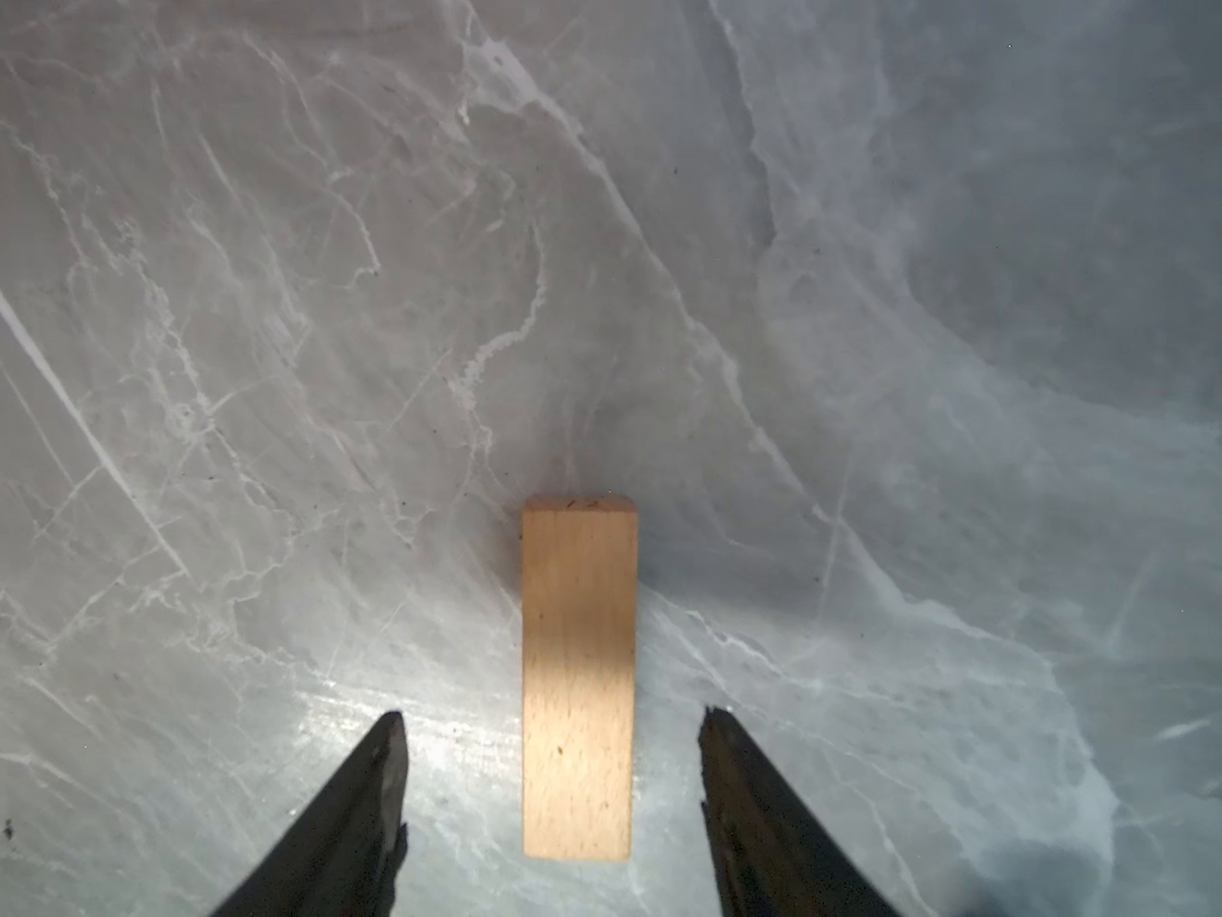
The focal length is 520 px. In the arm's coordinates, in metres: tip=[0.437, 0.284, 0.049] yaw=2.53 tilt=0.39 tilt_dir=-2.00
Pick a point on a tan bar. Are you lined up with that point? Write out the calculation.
Tan bar: pixel (578, 675)
Where the gripper would land: (557, 682)
Error right in the picture ~ 0.005 m
Error up in the picture ~ 0.002 m
Picture right, in the arm's axes = (cos(yaw), sin(yaw)) = (cos(2.53), sin(2.53)) = (-0.819, 0.574)
Picture up, in the arm's axes = (-sin(yaw), cos(yaw)) = (-0.574, -0.819)
Move = error right * picture right + error up * picture up = 0.005 * (-0.819, 0.574) + 0.002 * (-0.574, -0.819) = (-0.005, 0.001) m
New position = tip + move = (0.437, 0.284) + (-0.005, 0.001) = (0.432, 0.285) m
Length of the move = sqrt((-0.005)**2 + 0.001**2) = 0.005 m
Lined up (within 0.02 m)? 0.005 < 0.02, so yes
